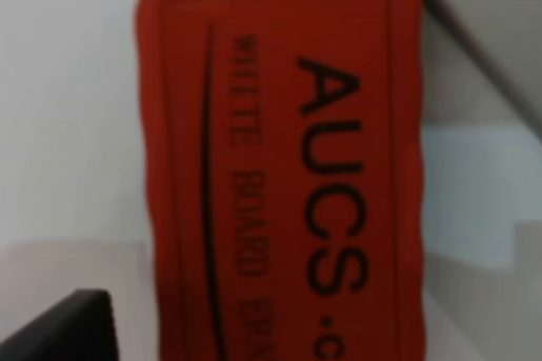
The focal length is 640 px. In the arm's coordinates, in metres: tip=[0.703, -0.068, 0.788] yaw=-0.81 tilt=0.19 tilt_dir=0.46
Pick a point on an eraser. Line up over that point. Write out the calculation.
Eraser: at (284, 172)
Going straight down, the gripper lands at: (343, 274)
Gap right in the picture: about -0.013 m
Gap up in the picture: about 0.023 m
Picture right, in the arm's axes = (cos(yaw), sin(yaw)) = (cos(-0.81), sin(-0.81)) = (0.689, -0.724)
Picture up, in the arm's axes = (-sin(yaw), cos(yaw)) = (0.724, 0.689)
Move = gap right * picture right + gap up * picture up = -0.013 * (0.689, -0.724) + 0.023 * (0.724, 0.689) = (0.008, 0.025) m
Target = tip + move = (0.703, -0.068) + (0.008, 0.025) = (0.711, -0.043) m
Length of the move = sqrt(0.008^2 + 0.025^2) = 0.026 m
Lined up already (within 0.02 m)? 0.026 >= 0.02, so no
